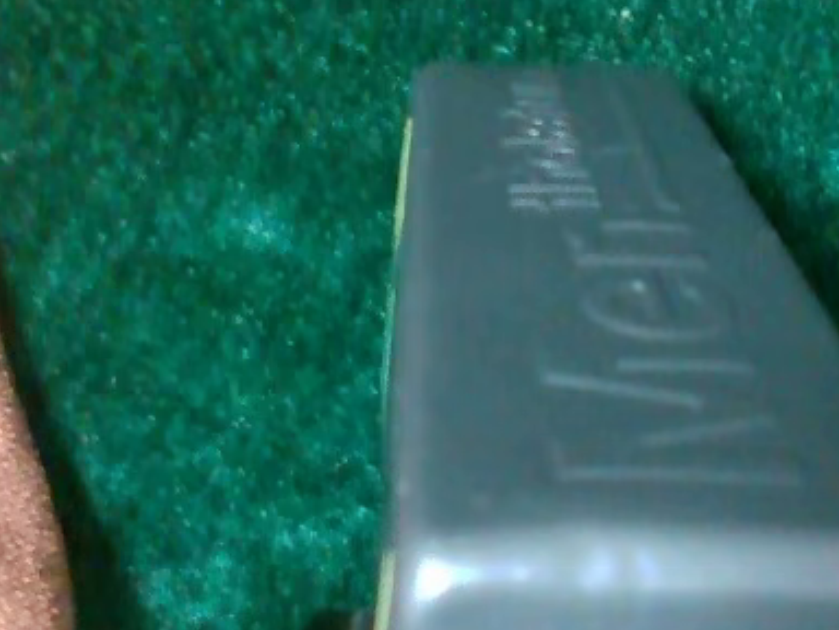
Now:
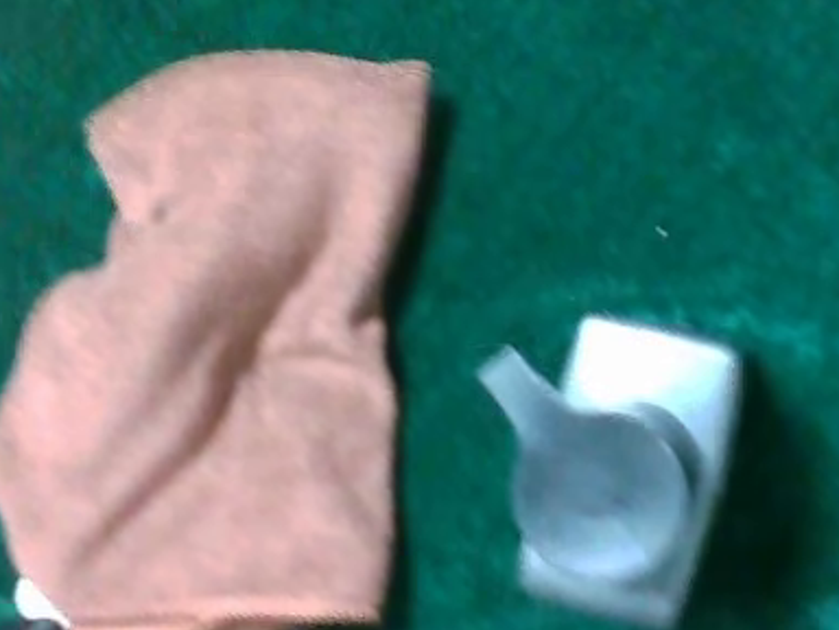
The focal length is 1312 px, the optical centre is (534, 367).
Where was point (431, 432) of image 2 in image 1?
[83, 326]
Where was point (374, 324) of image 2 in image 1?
out of view
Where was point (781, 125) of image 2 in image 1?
out of view
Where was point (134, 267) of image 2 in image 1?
out of view
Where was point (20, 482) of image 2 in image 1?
out of view
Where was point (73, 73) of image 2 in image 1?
out of view
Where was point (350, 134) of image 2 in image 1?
out of view
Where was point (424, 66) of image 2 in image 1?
out of view
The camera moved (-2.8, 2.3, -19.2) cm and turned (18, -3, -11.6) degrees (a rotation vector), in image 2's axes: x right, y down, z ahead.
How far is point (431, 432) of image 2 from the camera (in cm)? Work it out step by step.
In image 1: (83, 326)
Lens distortion: small
Corrected for the turn = (83, 326) rotated by (-18, 3, 11.6) degrees = (122, 656)
Parallax in x = 122 − 431 = -309 px
Pixels from centre = 122 − 534 = -412 px
Depth = (focal length × move right − pixels from centre × move ahead) / parallax = (1312 × (-2.8) − (-412) × (-19.2)) / (-309) = (-3673.6 − 7910.4) / (-309) = -11584 / (-309) = 37.5 cm
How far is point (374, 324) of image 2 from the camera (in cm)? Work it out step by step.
In image 1: out of view, so can't triangulate
Depth by eye ≈ 36.8 cm
